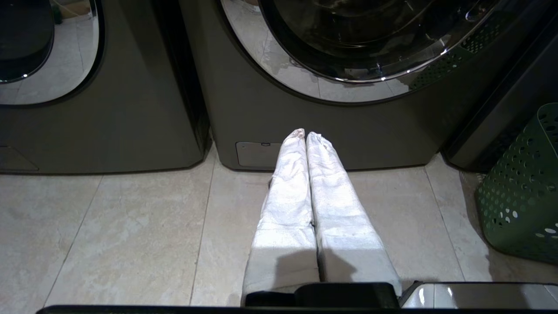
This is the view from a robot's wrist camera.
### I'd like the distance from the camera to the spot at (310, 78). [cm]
About 58 centimetres

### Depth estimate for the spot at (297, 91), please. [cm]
About 61 centimetres

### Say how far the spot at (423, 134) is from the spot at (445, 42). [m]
About 0.28 metres

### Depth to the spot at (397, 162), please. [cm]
About 86 centimetres

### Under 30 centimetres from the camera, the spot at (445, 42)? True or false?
False

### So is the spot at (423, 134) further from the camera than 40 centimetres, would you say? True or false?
True

